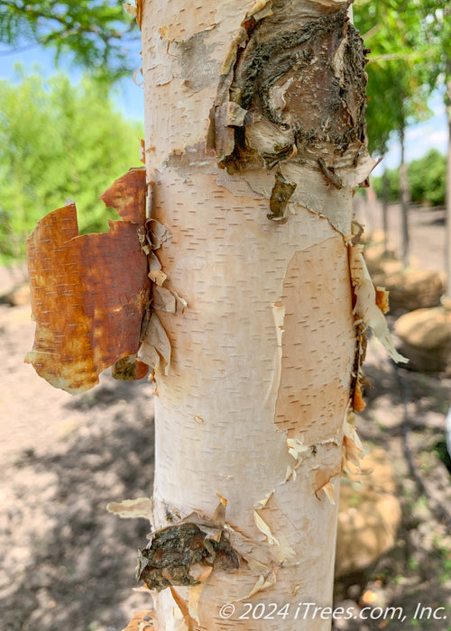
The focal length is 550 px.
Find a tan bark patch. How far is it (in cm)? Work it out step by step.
Location: (88, 290)
Opposite edges: (69, 391), (119, 178)
Apparent size = √((119 − 69)² + (391 − 178)²) = 219 px
Real size ≈ 11.0 cm
Distance from the camera = focal length × real size / apparent size = 550 × 11.0 / 219 = 27.6 cm
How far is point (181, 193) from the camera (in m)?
0.279
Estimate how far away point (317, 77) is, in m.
0.271
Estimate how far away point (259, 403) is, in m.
0.280
